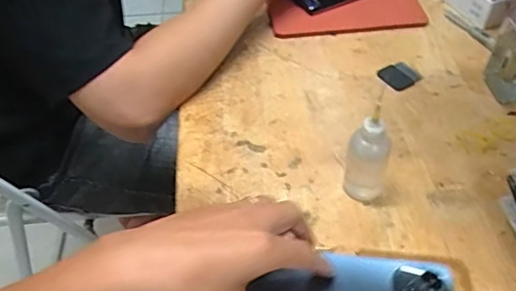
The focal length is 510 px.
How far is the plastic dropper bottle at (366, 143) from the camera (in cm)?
44.8
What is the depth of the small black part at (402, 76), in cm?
59.8
